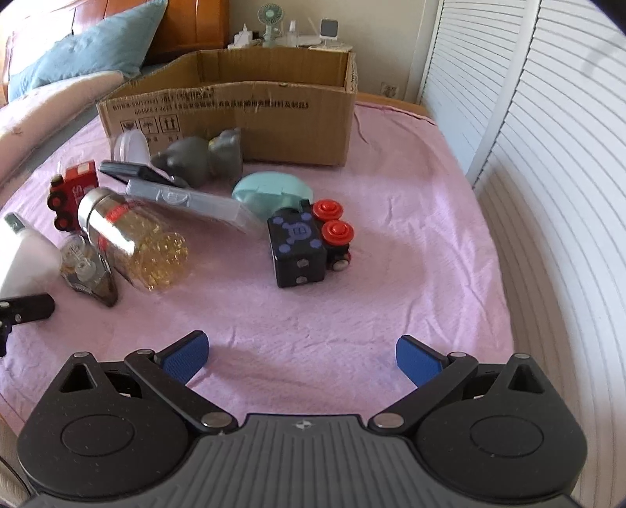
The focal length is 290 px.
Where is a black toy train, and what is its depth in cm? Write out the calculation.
Location: (309, 238)
Opposite edges: (271, 247), (353, 234)
Size in the image = √((353 − 271)² + (247 − 234)²) = 83 px
True size ≈ 4.8 cm
Distance from the camera = focal length × true size ÷ size in the image = 290 × 4.8 ÷ 83 = 16.8 cm
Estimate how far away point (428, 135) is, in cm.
32.4
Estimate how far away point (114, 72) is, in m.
0.659
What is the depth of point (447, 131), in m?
0.798
